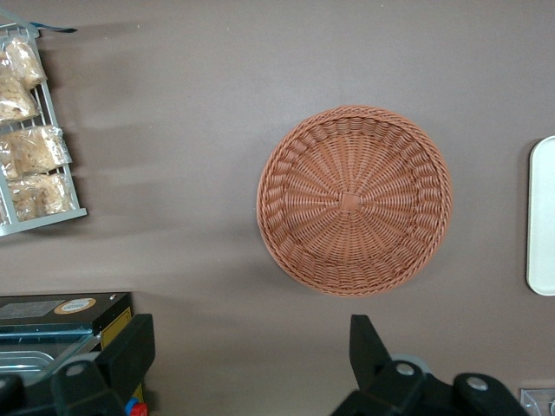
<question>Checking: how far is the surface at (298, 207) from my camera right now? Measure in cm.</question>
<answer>Approx. 56cm</answer>
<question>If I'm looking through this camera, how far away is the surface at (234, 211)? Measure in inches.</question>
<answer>Approx. 23in</answer>
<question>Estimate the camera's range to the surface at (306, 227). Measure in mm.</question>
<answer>Approx. 563mm</answer>
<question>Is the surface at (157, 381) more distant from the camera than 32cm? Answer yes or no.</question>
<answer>Yes</answer>
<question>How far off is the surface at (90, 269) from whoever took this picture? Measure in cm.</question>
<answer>Approx. 61cm</answer>
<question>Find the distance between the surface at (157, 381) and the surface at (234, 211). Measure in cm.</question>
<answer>Approx. 37cm</answer>
